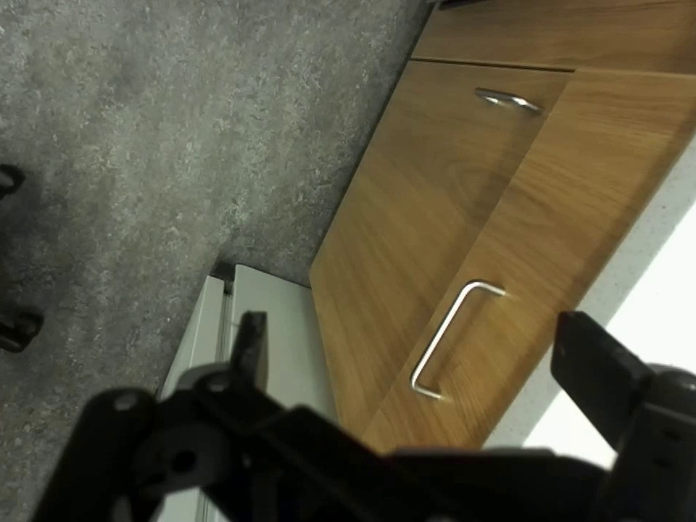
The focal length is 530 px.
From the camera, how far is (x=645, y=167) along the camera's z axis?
1.082ft

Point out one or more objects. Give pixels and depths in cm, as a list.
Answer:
- silver bar handle [442, 329]: 42.6 cm

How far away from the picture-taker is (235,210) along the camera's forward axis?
1.14 metres

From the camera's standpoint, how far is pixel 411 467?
0.09 meters

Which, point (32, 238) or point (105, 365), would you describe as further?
point (105, 365)

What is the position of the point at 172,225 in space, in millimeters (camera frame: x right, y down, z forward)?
(-381, -77, 1131)

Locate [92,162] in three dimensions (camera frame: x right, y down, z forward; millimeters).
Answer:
(-527, -203, 1058)

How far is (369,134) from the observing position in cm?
111.9

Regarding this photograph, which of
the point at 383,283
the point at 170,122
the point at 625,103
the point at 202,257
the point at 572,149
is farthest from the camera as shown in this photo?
the point at 202,257

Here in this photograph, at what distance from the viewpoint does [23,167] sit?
3.419 feet

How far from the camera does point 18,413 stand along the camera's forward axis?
125.5 centimetres

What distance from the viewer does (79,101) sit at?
1.01 m

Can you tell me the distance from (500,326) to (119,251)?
0.96 meters

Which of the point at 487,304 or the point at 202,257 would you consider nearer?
the point at 487,304

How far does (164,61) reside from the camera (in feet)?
3.30

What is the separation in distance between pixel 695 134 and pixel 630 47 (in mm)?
123

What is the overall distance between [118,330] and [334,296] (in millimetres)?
627

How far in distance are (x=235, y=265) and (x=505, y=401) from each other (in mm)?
889
